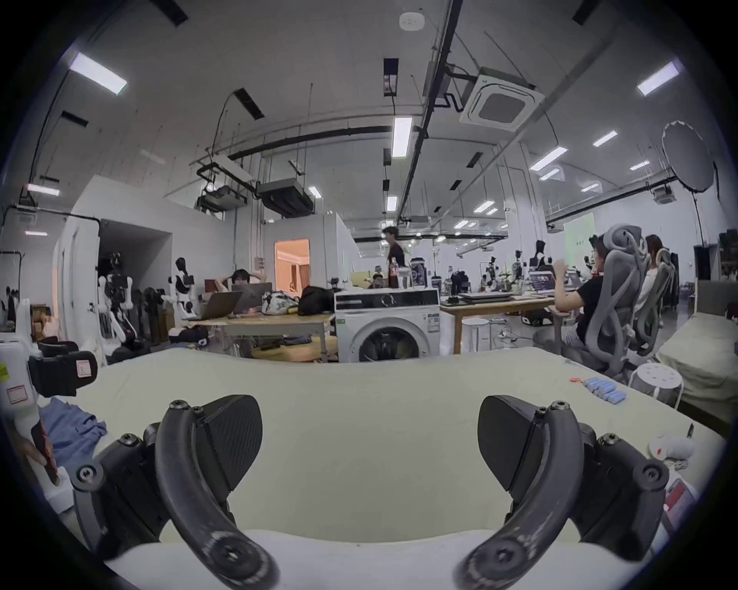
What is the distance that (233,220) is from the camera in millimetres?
5297

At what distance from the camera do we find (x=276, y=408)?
0.50 metres

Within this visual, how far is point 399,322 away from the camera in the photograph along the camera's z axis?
1187 mm

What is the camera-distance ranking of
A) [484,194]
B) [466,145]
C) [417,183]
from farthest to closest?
1. [417,183]
2. [484,194]
3. [466,145]

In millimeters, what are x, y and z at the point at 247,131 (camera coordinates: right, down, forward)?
(-2908, -3925, 3740)

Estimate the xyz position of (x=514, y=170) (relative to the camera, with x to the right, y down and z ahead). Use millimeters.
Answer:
(4411, -3765, 4929)

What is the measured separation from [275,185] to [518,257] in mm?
6043

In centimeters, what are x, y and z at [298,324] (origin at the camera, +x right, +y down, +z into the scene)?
(-35.7, 14.6, 106.6)

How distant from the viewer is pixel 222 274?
4988 mm

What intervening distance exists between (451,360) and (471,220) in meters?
8.37

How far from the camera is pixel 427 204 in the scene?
27.182 ft

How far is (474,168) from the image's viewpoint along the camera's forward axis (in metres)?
6.72

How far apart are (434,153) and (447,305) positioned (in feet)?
22.92

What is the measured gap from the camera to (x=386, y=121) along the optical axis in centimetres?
388.7

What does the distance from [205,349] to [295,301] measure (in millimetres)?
2805

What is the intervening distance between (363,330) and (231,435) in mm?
1135

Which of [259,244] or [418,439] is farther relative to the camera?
[259,244]

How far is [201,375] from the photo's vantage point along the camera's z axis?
66.7 cm

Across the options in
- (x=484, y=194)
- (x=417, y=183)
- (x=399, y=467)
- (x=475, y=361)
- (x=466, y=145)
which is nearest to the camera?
(x=399, y=467)

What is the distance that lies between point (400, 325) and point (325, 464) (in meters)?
0.93

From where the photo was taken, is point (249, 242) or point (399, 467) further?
point (249, 242)

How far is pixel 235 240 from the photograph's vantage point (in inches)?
210.52

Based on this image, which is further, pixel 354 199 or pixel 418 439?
pixel 354 199
